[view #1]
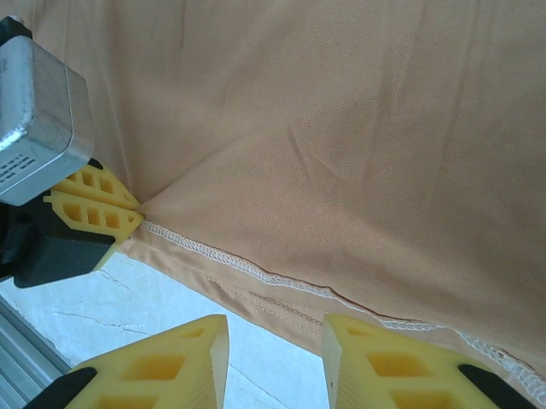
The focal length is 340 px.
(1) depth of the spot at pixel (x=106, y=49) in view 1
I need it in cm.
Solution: 21.5 cm.
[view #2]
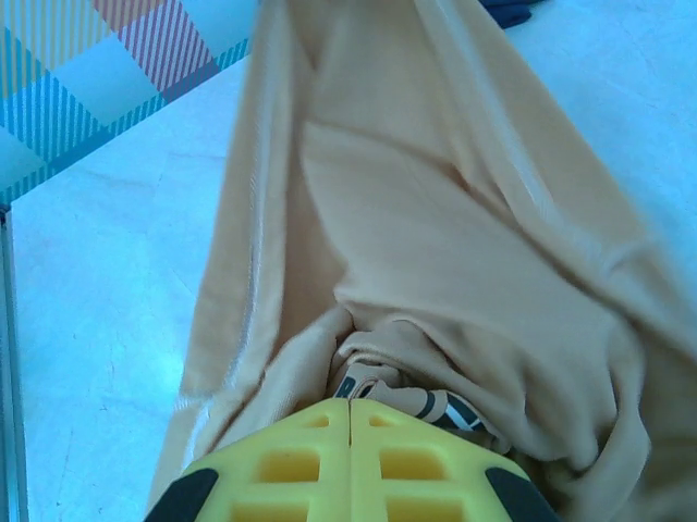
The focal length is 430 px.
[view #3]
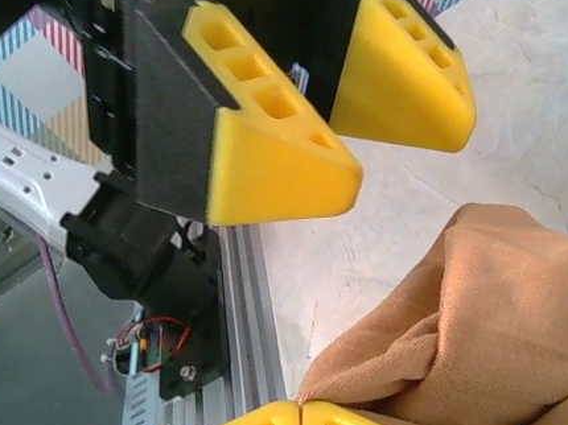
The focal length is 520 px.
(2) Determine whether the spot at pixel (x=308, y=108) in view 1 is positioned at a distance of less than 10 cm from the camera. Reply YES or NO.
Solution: NO.
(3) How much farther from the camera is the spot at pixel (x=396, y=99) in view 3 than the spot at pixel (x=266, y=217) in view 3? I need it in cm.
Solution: It's 4.2 cm deeper.
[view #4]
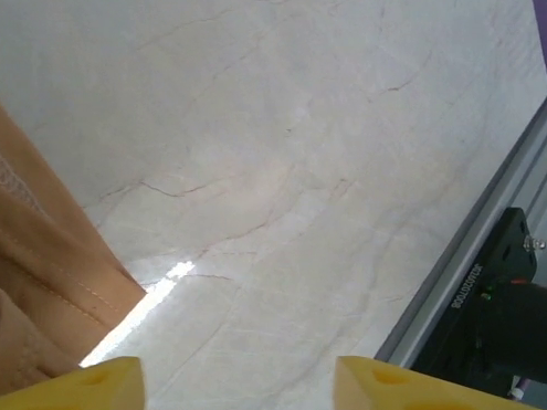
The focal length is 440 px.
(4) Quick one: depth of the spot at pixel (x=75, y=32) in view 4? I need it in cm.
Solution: Its depth is about 13.6 cm.
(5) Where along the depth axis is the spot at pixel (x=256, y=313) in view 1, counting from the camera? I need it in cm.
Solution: I'd estimate 17.9 cm.
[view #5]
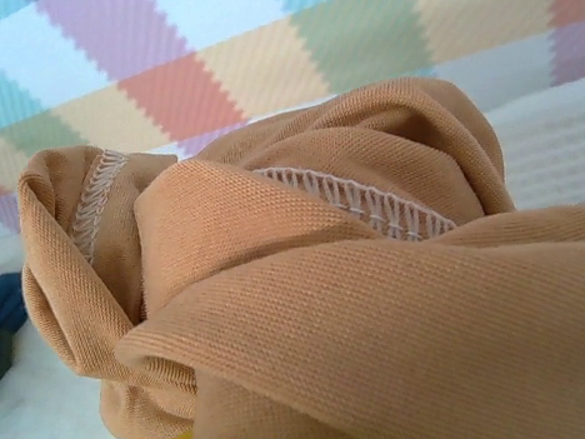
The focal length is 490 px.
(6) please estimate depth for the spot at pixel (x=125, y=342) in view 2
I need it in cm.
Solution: Close to 35.6 cm.
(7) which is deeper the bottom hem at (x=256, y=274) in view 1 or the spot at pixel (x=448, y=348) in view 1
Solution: The bottom hem at (x=256, y=274) in view 1, by depth.
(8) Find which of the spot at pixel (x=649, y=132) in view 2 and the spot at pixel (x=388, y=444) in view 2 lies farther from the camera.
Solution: The spot at pixel (x=649, y=132) in view 2, it's more distant.
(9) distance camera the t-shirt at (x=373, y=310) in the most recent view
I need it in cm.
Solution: The camera is 5.6 cm from the t-shirt at (x=373, y=310) in the most recent view.
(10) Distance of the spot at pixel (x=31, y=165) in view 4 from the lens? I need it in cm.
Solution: The camera is 12.4 cm from the spot at pixel (x=31, y=165) in view 4.
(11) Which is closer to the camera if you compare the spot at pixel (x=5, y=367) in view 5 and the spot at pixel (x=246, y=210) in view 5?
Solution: I'd say the spot at pixel (x=246, y=210) in view 5.
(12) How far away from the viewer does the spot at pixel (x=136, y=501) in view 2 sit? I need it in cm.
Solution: It's 28.4 cm away.
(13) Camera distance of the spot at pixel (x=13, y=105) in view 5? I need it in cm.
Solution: Around 47.8 cm.
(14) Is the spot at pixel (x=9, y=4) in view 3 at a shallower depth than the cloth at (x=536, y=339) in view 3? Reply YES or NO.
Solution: NO.
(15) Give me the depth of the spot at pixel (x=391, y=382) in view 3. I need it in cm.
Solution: 9.6 cm, roughly.
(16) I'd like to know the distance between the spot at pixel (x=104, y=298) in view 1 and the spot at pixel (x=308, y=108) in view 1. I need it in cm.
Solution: About 19.5 cm apart.
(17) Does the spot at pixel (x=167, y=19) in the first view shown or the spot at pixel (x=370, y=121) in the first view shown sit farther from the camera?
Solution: Farther: the spot at pixel (x=167, y=19) in the first view shown
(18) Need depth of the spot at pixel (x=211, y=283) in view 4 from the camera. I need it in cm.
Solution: Maybe 17.3 cm.
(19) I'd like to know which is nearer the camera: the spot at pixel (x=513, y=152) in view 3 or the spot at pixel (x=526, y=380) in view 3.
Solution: That would be the spot at pixel (x=526, y=380) in view 3.
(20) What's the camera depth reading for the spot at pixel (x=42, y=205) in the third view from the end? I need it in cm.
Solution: Estimated at 40.0 cm.
